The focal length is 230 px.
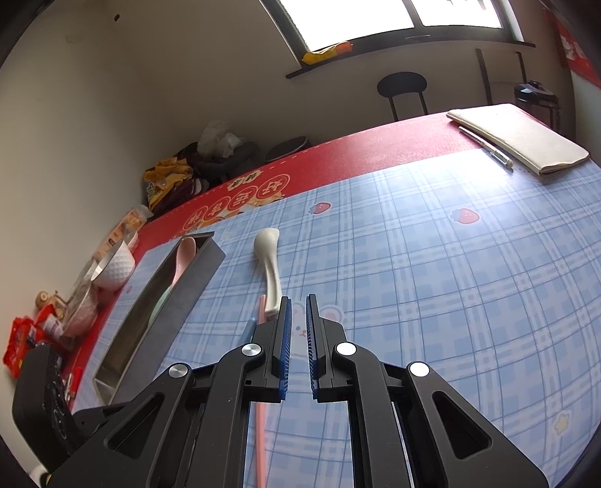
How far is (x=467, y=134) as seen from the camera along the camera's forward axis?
279 mm

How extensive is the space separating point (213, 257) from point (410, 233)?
24.4cm

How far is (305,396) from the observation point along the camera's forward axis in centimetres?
14.1

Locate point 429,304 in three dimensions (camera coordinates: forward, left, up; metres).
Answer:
(0.151, -0.096, -0.044)

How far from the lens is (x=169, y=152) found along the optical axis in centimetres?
112.3

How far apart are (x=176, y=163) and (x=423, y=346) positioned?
3.776 ft

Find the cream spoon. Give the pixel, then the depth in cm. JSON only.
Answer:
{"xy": [268, 263], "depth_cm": 25.3}

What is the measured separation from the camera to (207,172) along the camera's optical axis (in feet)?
3.25

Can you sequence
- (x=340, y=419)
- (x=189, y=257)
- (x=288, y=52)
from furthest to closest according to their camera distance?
(x=288, y=52)
(x=189, y=257)
(x=340, y=419)

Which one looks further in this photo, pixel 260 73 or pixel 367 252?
pixel 260 73

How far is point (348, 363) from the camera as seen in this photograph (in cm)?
7.1

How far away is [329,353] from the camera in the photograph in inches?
3.07

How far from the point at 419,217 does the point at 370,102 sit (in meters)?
1.03

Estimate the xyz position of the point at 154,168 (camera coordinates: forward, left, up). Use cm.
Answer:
(96.7, 73.5, 38.5)

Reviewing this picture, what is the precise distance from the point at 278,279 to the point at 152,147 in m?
1.24

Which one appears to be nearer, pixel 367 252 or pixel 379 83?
pixel 367 252

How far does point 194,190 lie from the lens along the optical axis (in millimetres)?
881

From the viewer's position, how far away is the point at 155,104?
3.368ft
